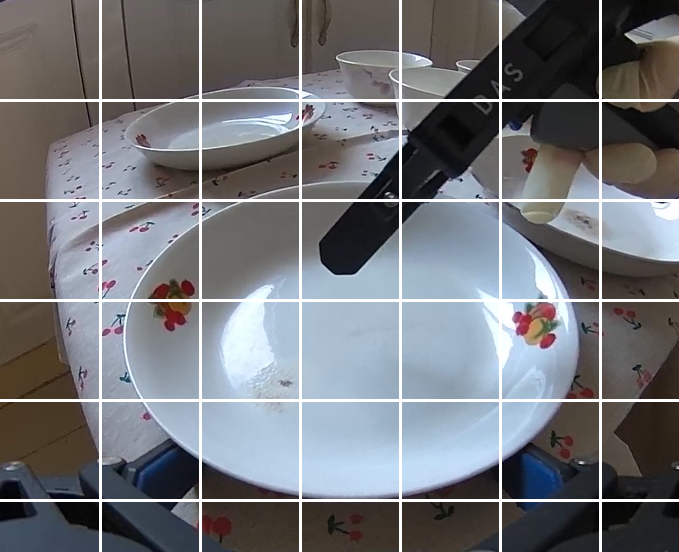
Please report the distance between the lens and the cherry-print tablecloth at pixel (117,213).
It's about 29.4 cm away.

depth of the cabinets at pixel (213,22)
71.1 cm.

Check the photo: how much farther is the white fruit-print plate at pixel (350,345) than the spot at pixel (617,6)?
About 8.1 cm further away.

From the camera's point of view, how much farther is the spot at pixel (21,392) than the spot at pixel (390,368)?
Around 61.4 cm deeper.

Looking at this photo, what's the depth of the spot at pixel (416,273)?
The spot at pixel (416,273) sits about 21.6 cm away.

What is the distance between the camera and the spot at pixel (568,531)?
6.3 cm or so.

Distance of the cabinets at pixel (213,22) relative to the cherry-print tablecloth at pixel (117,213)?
Looks like 60.3 cm.

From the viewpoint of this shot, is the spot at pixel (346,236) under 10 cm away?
no

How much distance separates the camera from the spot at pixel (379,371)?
The depth is 16.8 cm.

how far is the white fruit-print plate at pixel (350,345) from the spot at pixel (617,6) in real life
Best guess: 16.5 cm.

